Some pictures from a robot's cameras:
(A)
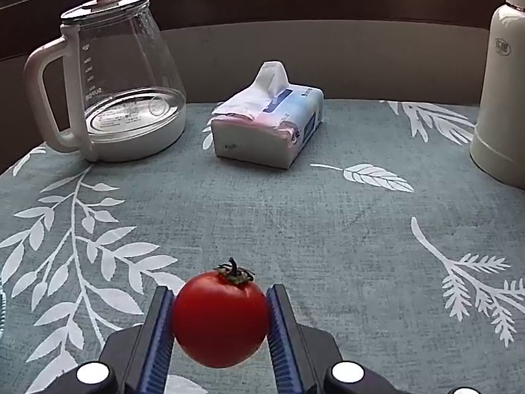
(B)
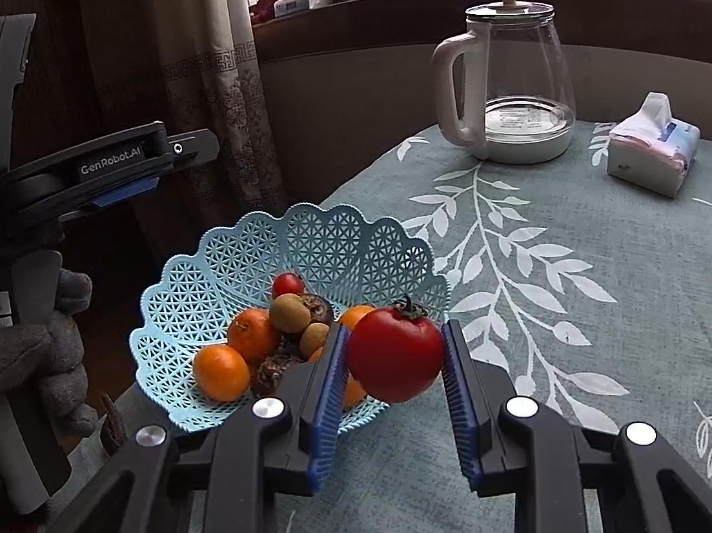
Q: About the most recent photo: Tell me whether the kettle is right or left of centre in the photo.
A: right
